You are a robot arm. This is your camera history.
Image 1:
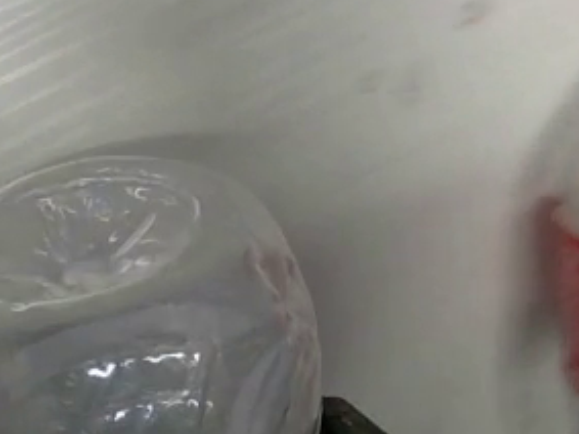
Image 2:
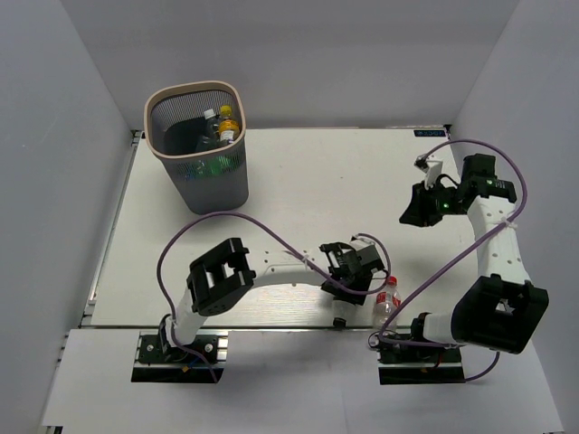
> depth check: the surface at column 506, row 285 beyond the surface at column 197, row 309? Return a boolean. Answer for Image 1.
true
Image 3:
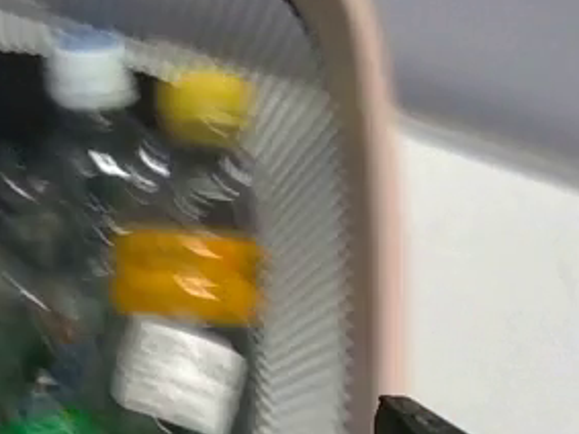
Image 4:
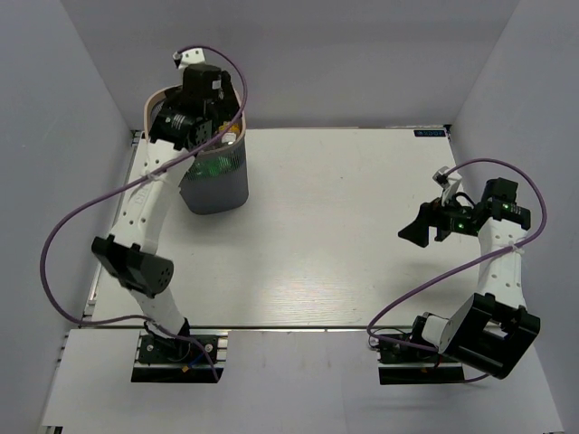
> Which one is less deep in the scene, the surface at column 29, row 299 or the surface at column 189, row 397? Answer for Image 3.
the surface at column 189, row 397
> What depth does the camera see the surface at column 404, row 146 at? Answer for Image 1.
6.0 inches
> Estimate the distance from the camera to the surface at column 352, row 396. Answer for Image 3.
8.9 inches
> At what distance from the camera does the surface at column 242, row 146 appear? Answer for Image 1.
5.6 inches
